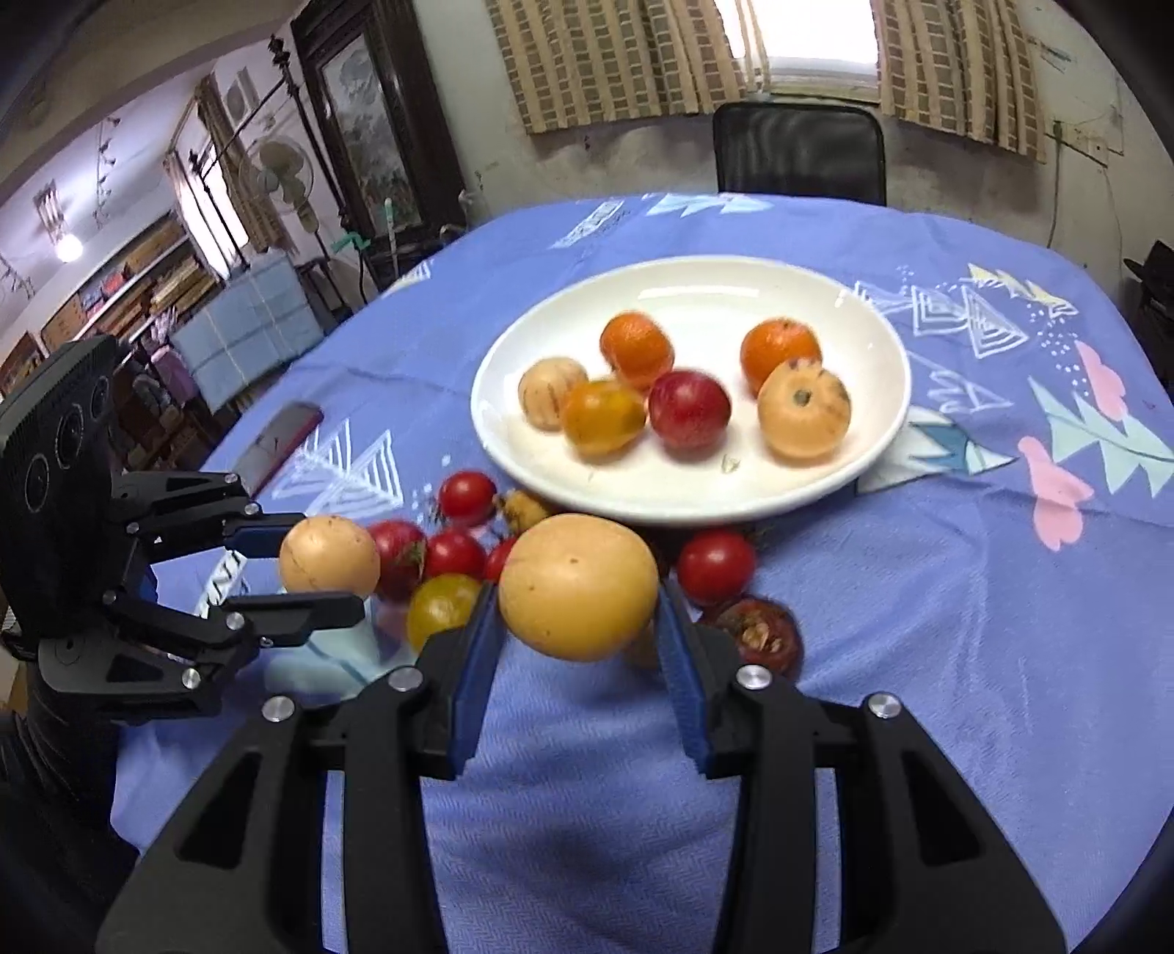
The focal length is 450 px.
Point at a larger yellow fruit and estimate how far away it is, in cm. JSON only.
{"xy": [579, 586], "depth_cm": 10.2}
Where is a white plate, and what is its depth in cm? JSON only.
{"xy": [873, 440], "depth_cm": 16.8}
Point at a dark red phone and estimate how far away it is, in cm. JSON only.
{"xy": [275, 444], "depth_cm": 35.3}
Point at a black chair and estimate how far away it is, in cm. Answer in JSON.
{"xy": [800, 150], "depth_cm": 75.5}
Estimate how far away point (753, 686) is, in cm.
7.3
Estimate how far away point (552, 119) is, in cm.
107.7
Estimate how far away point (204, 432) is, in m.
2.101
